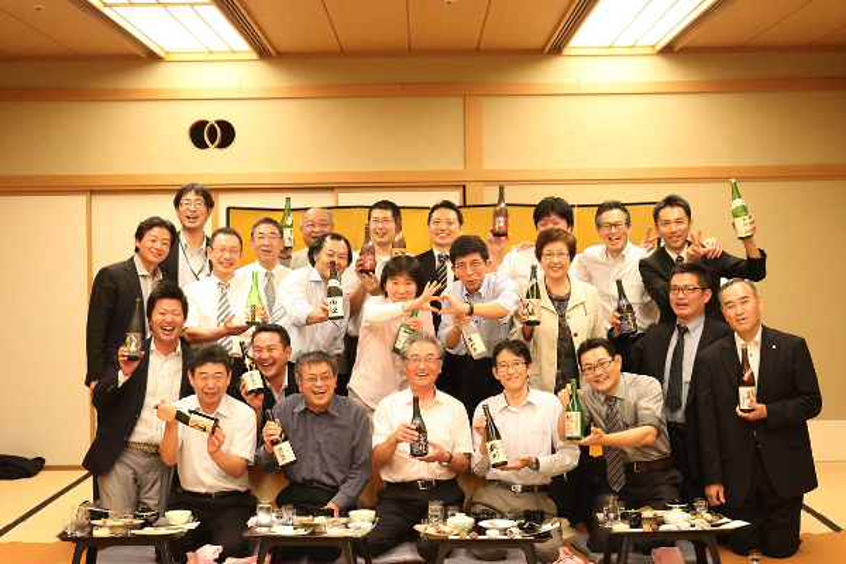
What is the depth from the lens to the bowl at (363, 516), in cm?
381.8
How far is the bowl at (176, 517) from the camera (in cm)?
384.8
